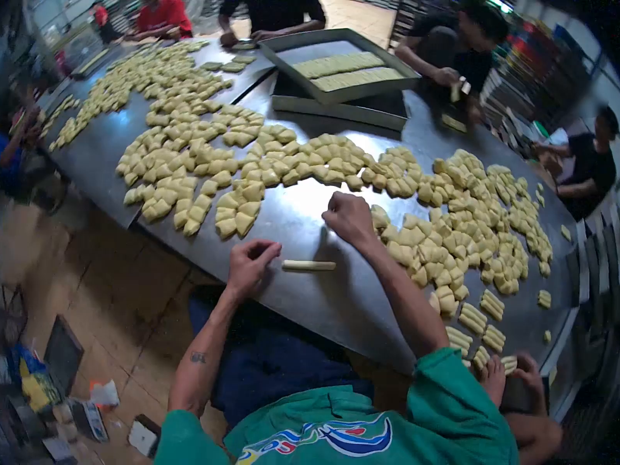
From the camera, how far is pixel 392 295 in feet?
1.18

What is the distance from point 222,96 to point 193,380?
777 millimetres

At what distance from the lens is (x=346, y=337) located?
1.443 feet

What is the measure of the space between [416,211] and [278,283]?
1.241ft

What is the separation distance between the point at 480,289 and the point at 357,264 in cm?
35.7

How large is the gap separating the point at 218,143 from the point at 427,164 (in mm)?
618

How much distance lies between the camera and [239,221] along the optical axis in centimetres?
48.8

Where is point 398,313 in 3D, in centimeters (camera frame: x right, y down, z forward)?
(14.6, 13.0, 35.5)

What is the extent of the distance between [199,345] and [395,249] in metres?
0.44

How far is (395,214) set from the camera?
1.775 ft

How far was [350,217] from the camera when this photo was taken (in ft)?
1.25

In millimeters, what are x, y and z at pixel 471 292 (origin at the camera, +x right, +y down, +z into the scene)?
(407, 144, 482)

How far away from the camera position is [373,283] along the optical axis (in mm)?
466

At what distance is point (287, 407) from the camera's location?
37.7cm

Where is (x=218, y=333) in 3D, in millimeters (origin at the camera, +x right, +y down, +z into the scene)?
(-151, 169, 353)

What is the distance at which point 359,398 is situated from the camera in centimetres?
38.8

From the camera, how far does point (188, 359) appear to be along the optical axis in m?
0.32
